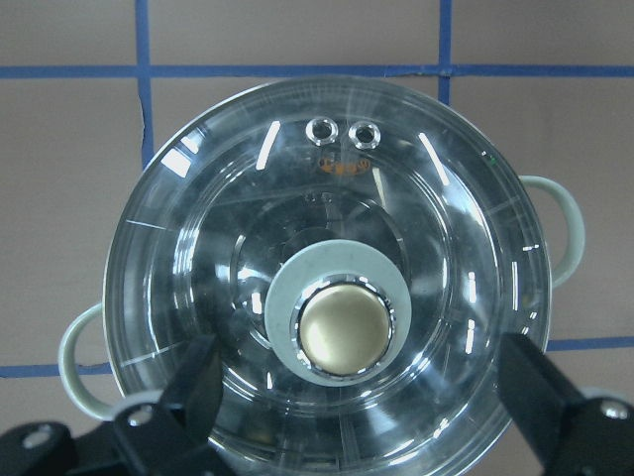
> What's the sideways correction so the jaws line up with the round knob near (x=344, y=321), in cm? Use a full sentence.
Measured sideways from the fingers, the position of the round knob near (x=344, y=321) is 0.4cm left.
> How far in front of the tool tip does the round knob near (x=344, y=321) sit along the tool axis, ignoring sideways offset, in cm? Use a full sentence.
Along the gripper's pointing direction, the round knob near (x=344, y=321) lies ahead of the fingertips by 2.9cm.
